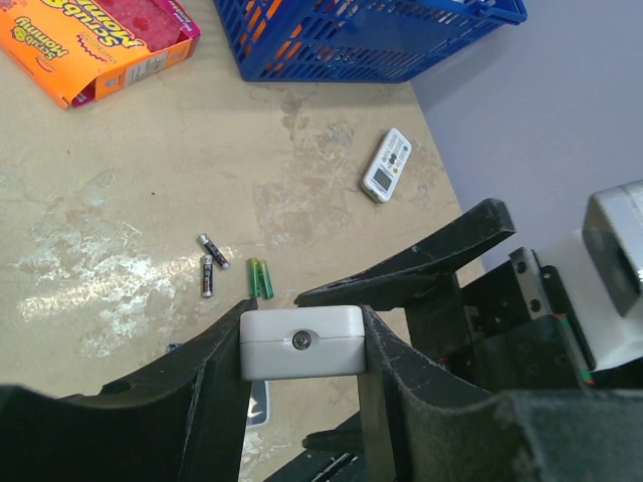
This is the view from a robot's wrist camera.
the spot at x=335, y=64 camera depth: 521 mm
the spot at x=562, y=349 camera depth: 161 mm
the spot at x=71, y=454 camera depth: 41 mm
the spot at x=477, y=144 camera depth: 692 mm
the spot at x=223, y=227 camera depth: 429 mm
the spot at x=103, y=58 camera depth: 354 mm
